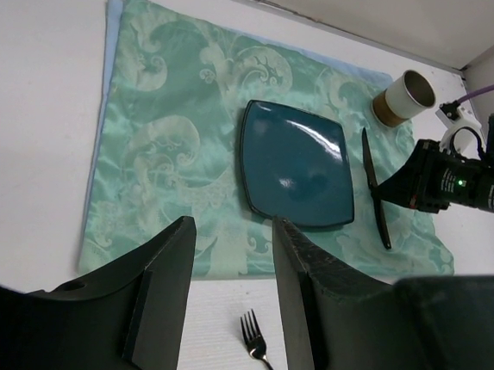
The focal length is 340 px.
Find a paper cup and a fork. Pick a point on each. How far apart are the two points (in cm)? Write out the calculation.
Paper cup: at (409, 95), depth ≈ 55.3 cm
Fork: at (254, 342), depth ≈ 38.4 cm
Offset in the image plane ≈ 42.0 cm
Depth offset = 55.3 − 38.4 = 16.9 cm
Total distance = √(offset in the image plane² + depth offset²) = √(42.0² + 16.9²) = 45.3 cm
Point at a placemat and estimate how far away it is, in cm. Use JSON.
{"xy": [187, 73], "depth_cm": 47.0}
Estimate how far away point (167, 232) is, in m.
0.118
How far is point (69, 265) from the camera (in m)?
0.335
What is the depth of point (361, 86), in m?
0.624
